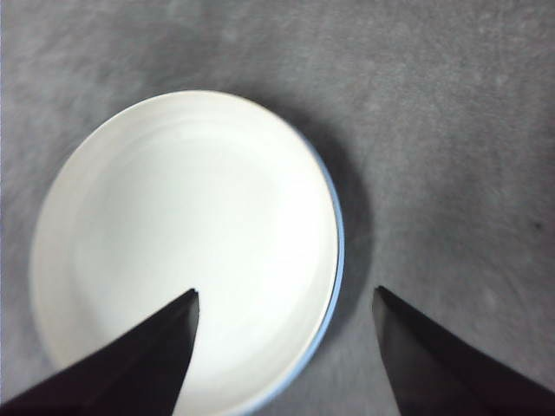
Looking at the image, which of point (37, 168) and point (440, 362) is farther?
point (37, 168)

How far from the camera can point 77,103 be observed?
1.099ft

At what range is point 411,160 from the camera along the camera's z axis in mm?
223

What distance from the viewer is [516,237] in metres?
0.196

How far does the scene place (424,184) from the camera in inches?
8.55

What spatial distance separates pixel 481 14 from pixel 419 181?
10.5 centimetres

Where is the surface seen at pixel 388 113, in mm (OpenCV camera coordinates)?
(62, -55, 233)

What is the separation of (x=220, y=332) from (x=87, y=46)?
278 millimetres

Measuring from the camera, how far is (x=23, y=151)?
1.140 feet

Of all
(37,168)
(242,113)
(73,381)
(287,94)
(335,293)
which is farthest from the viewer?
(37,168)

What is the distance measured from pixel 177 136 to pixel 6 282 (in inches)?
7.83

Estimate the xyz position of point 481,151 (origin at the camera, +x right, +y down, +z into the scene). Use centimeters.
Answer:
(10.5, -3.0, 21.0)

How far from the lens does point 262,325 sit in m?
0.227

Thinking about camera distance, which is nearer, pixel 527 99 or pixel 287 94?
pixel 527 99

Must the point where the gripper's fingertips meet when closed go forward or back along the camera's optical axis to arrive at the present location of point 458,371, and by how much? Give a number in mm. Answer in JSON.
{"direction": "back", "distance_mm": 47}

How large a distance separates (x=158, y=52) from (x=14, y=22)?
0.666 feet

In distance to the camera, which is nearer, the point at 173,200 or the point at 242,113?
the point at 242,113

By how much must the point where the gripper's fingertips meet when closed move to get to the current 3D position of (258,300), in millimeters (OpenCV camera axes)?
(-16, 26, 108)

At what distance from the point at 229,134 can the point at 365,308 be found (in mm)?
138

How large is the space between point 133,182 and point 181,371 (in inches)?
8.13

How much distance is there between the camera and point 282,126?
22.2cm

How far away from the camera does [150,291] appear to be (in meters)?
0.263

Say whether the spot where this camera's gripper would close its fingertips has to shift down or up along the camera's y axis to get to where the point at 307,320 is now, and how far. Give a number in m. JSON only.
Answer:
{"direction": "down", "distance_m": 0.031}

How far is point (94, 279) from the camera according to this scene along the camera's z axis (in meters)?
0.281

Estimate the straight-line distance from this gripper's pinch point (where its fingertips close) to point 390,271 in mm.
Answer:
108

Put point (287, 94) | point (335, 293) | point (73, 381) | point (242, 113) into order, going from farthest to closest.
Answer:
point (287, 94)
point (242, 113)
point (335, 293)
point (73, 381)

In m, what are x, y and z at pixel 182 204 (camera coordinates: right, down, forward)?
(-0.070, -0.002, 0.269)
